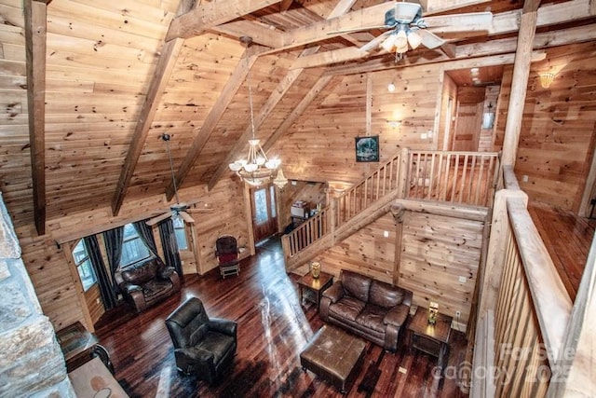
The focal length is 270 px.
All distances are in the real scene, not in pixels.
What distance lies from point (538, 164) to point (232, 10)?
5.60 m

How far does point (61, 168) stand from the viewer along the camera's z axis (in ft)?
13.8

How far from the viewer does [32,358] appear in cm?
141

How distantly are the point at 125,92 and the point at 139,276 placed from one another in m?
4.94

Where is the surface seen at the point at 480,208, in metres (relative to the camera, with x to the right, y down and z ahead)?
(2.97, 0.15, 4.35)

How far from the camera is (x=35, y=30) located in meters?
2.36

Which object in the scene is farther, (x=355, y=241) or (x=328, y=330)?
(x=355, y=241)

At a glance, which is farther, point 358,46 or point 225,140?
point 225,140

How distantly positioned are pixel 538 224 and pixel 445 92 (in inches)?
144

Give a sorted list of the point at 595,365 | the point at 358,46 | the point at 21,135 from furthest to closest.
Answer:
the point at 358,46 > the point at 21,135 > the point at 595,365

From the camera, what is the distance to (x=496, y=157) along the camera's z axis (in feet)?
13.6

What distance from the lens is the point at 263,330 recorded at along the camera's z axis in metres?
5.57

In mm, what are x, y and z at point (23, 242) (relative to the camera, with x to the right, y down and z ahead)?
(-5010, 800, 4891)

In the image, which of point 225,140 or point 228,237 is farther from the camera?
point 228,237

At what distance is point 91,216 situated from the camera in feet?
18.6

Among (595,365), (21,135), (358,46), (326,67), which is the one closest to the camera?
(595,365)

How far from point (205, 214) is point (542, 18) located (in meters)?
7.75

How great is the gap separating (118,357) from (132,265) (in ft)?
8.26

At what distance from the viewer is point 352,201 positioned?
7047 millimetres

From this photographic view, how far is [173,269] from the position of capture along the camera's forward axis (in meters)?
7.05

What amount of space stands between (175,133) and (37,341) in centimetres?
406

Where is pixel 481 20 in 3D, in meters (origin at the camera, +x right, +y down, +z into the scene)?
(1.56, -1.51, 2.27)

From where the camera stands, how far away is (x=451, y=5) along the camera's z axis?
252cm
